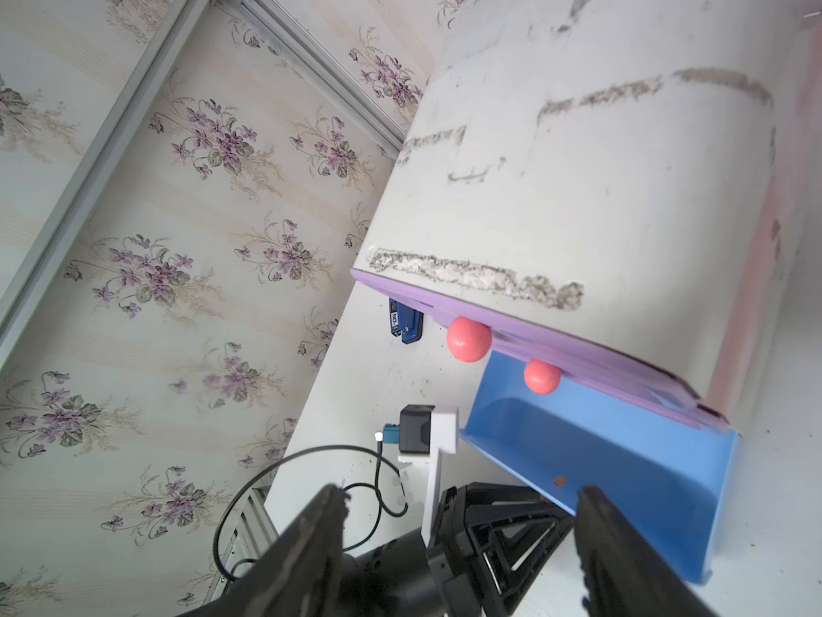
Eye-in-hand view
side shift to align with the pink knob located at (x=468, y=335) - right: 0.7 cm
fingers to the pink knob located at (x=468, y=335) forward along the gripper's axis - 8.5 cm
